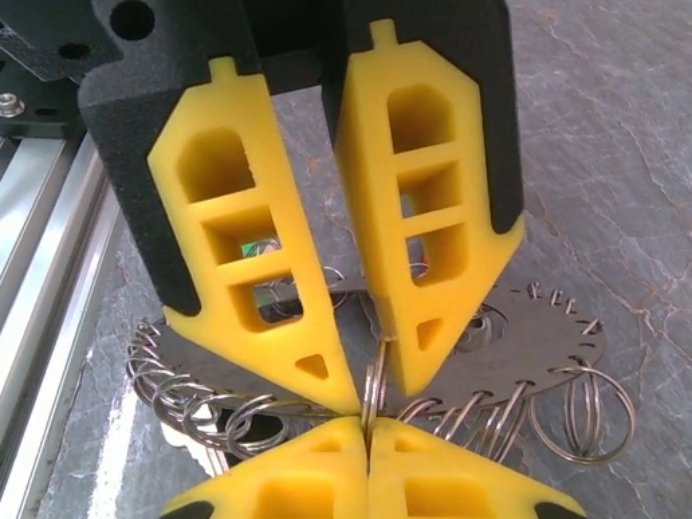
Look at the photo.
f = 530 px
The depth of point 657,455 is 197 millimetres.
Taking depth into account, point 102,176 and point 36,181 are 29 millimetres apart.
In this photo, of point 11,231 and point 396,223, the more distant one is point 11,231.
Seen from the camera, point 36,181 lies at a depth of 264 millimetres.
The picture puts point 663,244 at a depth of 263 millimetres.
